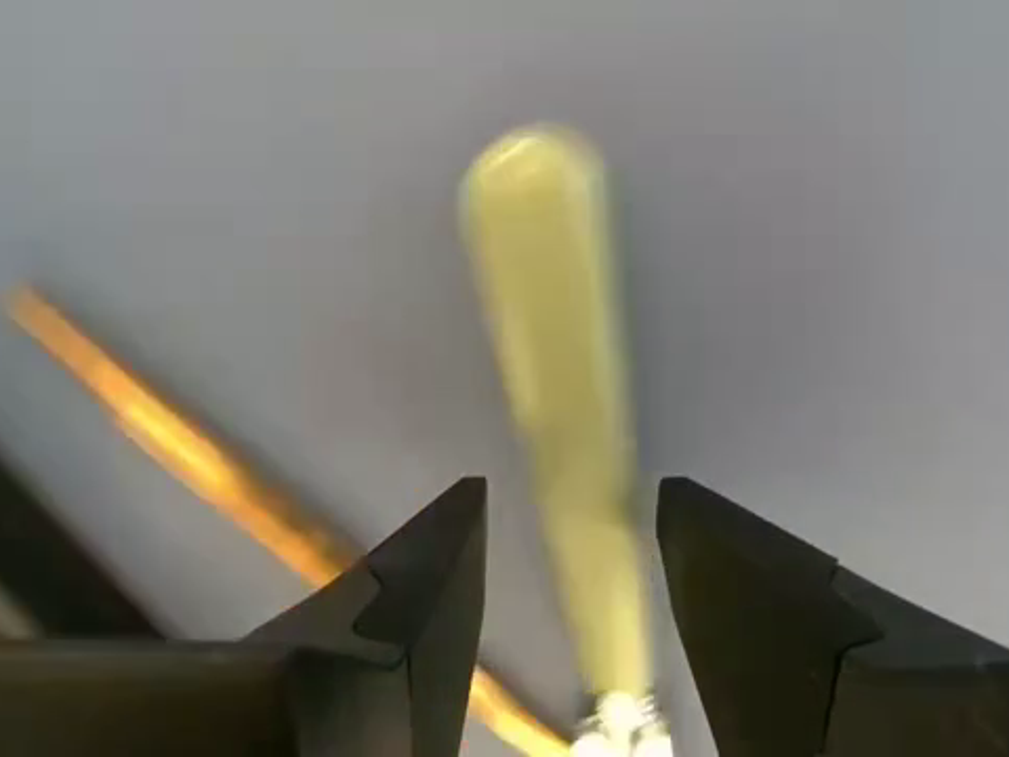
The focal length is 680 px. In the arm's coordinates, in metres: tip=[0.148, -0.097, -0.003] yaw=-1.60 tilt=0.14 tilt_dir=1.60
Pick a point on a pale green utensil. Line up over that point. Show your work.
Pale green utensil: at (556, 358)
Where the gripper would land: (574, 475)
Gap right in the image: about -0.004 m
Gap up in the image: about 0.022 m
Image right, in the arm's axes = (cos(yaw), sin(yaw)) = (cos(-1.60), sin(-1.60)) = (-0.029, -1.000)
Image up, in the arm's axes = (-sin(yaw), cos(yaw)) = (1.000, -0.029)
Move = gap right * image right + gap up * image up = -0.004 * (-0.029, -1.000) + 0.022 * (1.000, -0.029) = (0.022, 0.003) m
Goal = tip + move = (0.148, -0.097) + (0.022, 0.003) = (0.170, -0.094) m
Length of the move = sqrt(0.022^2 + 0.003^2) = 0.022 m
Lined up to begin with (within 0.02 m)? 0.022 >= 0.02, so no
